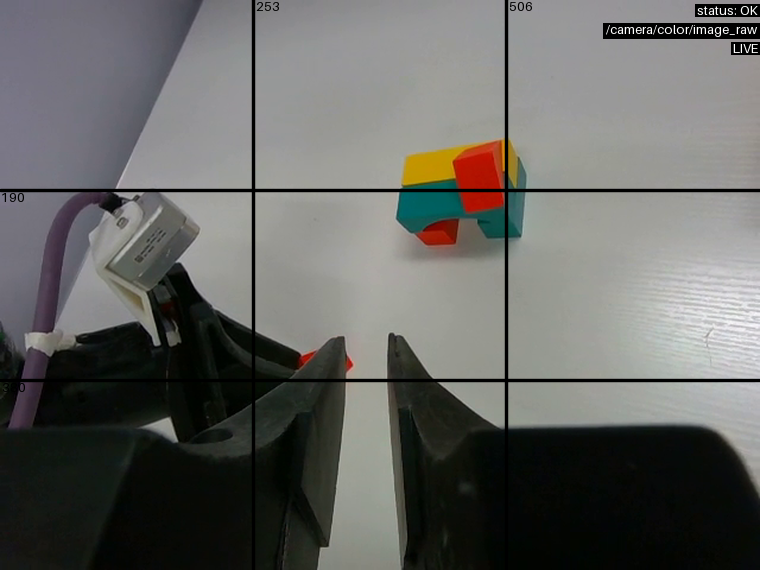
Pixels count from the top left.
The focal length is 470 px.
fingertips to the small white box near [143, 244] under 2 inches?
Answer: no
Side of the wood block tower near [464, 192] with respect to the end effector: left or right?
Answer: right
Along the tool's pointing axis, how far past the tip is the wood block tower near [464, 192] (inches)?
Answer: 6
